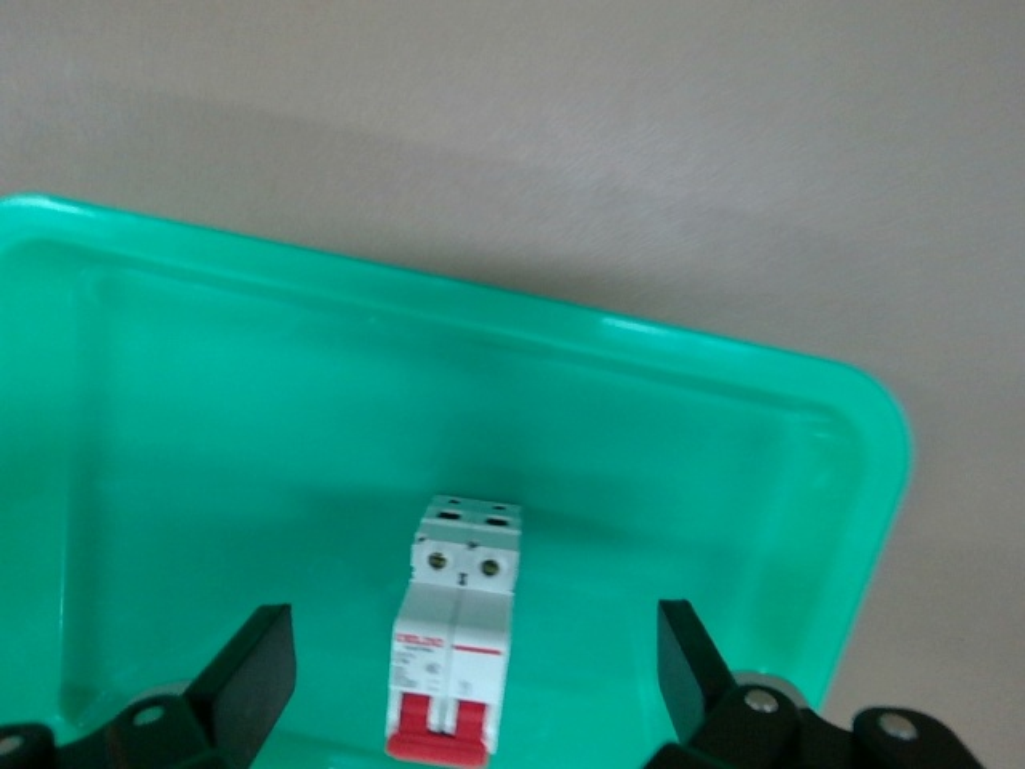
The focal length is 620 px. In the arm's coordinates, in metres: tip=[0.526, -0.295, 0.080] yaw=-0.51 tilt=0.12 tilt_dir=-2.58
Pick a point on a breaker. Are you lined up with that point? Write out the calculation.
Breaker: pixel (457, 643)
Going straight down, the gripper lands at: (490, 534)
Offset right in the picture: about -0.008 m
Offset up in the picture: about -0.021 m
Picture right, in the arm's axes = (cos(yaw), sin(yaw)) = (cos(-0.51), sin(-0.51)) = (0.873, -0.488)
Picture up, in the arm's axes = (-sin(yaw), cos(yaw)) = (0.488, 0.873)
Move = offset right * picture right + offset up * picture up = -0.008 * (0.873, -0.488) + (-0.021) * (0.488, 0.873) = (-0.017, -0.014) m
Goal = tip + move = (0.526, -0.295) + (-0.017, -0.014) = (0.509, -0.309) m
Length of the move = sqrt((-0.017)^2 + (-0.014)^2) = 0.022 m
Lined up (within 0.02 m)? 0.022 >= 0.02, so no
